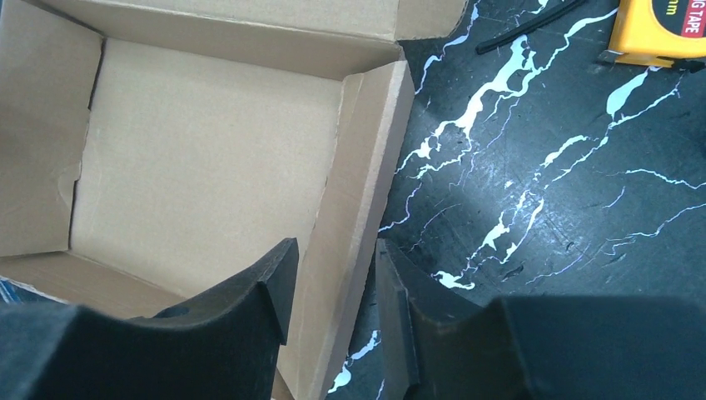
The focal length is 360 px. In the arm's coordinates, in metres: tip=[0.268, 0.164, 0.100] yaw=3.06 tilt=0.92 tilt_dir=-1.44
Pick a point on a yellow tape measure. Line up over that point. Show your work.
Yellow tape measure: at (658, 39)
Where the gripper would land: (347, 242)
Gap right in the picture: about 0.145 m
Gap up in the picture: about 0.096 m
Picture right, in the arm's axes = (cos(yaw), sin(yaw)) = (cos(3.06), sin(3.06)) = (-0.997, 0.082)
Picture up, in the arm's axes = (-sin(yaw), cos(yaw)) = (-0.082, -0.997)
Move = gap right * picture right + gap up * picture up = 0.145 * (-0.997, 0.082) + 0.096 * (-0.082, -0.997) = (-0.152, -0.084) m
Target = tip + move = (0.268, 0.164) + (-0.152, -0.084) = (0.116, 0.080) m
Distance to move = sqrt((-0.152)^2 + (-0.084)^2) = 0.174 m
Already lined up (within 0.02 m)? 0.174 >= 0.02, so no
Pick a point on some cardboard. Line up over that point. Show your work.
Cardboard: at (229, 152)
Where the gripper would land: (347, 242)
Gap right in the picture: about -0.105 m
Gap up in the picture: about 0.059 m
Picture right, in the arm's axes = (cos(yaw), sin(yaw)) = (cos(3.06), sin(3.06)) = (-0.997, 0.082)
Picture up, in the arm's axes = (-sin(yaw), cos(yaw)) = (-0.082, -0.997)
Move = gap right * picture right + gap up * picture up = -0.105 * (-0.997, 0.082) + 0.059 * (-0.082, -0.997) = (0.100, -0.067) m
Target = tip + move = (0.268, 0.164) + (0.100, -0.067) = (0.368, 0.097) m
Distance to move = sqrt(0.100^2 + (-0.067)^2) = 0.120 m
Already lined up (within 0.02 m)? 0.120 >= 0.02, so no
